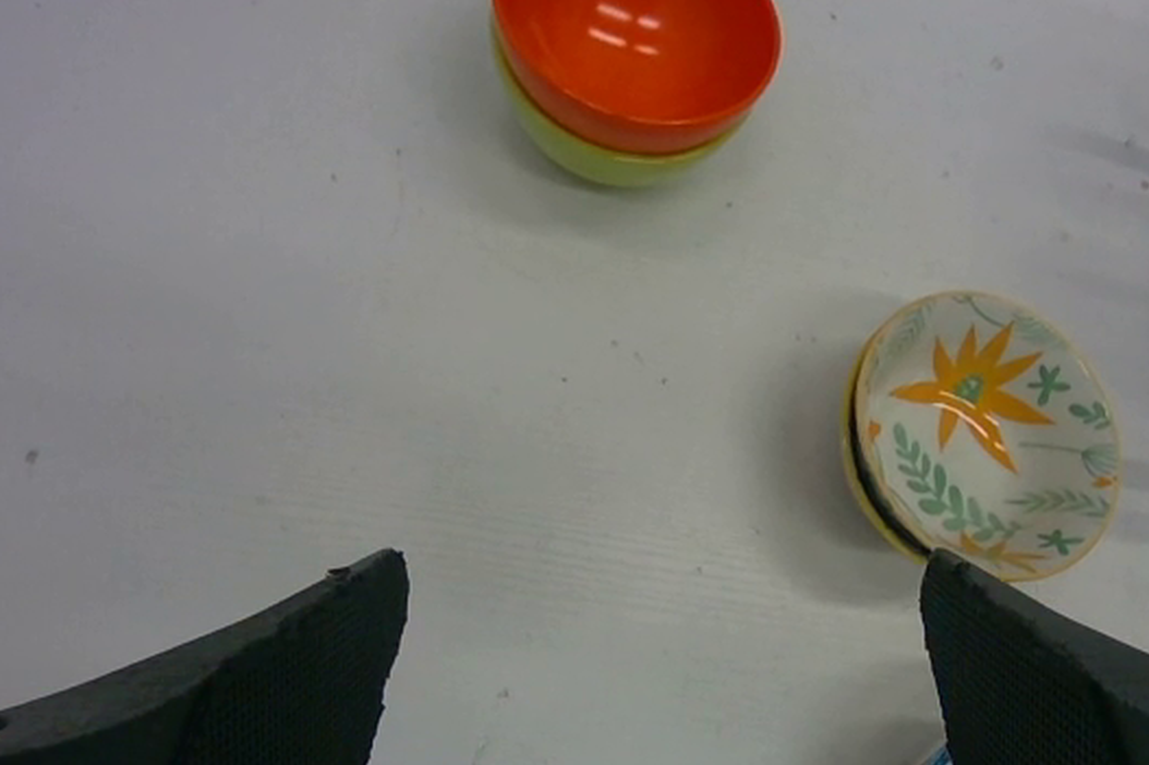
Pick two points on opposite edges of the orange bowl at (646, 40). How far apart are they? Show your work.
Physical span ≈ 11.0 cm
Edge pixels: (502, 45), (781, 45)
Span in the image = 781 - 502 = 279 px
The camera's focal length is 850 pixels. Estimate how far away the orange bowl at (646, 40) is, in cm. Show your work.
Depth = focal length · physical span / span in the image = 850 · 11.0 / 279 = 33.5 cm
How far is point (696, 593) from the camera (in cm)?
35.9
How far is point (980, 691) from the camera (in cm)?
11.8
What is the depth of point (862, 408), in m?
0.326
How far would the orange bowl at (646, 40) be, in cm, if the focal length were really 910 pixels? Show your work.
Depth = focal length · physical span / span in the image = 910 · 11.0 / 279 = 35.9 cm
